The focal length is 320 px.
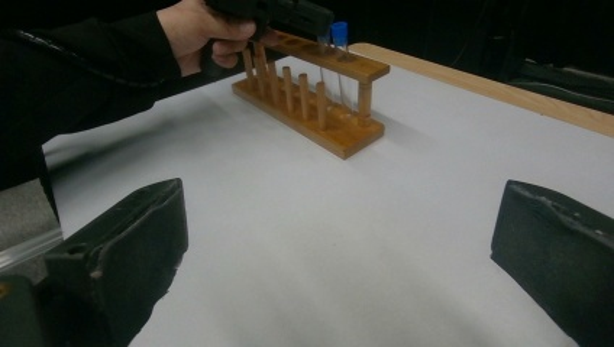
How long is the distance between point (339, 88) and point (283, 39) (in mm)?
98

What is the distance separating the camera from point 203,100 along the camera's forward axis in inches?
18.63

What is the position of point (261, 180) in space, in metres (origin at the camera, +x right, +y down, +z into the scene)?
(-0.046, 0.006, 0.326)

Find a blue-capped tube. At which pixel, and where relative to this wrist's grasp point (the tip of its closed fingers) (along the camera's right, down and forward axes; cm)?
[341,35], offset (2.7, -14.8, 20.4)

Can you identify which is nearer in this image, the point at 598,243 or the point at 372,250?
the point at 598,243

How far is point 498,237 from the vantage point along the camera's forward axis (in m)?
0.09

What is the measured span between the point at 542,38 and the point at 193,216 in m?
2.17

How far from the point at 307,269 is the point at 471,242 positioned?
0.13 meters

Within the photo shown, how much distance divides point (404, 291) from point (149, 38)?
342mm

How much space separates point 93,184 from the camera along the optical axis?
0.34 metres

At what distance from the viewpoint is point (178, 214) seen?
82 mm

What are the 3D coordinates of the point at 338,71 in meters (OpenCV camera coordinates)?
(0.034, -0.108, 0.330)

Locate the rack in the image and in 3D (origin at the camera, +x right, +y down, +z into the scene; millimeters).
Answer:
(319, 109), at (15, -71, 344)

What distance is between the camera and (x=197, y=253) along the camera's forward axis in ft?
0.86

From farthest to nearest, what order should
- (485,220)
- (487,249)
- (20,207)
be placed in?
(20,207), (485,220), (487,249)

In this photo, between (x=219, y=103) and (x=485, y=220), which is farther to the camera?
(x=219, y=103)

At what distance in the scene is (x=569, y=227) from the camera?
0.215 ft

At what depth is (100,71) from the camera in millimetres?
315

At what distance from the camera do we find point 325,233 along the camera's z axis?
26.8cm
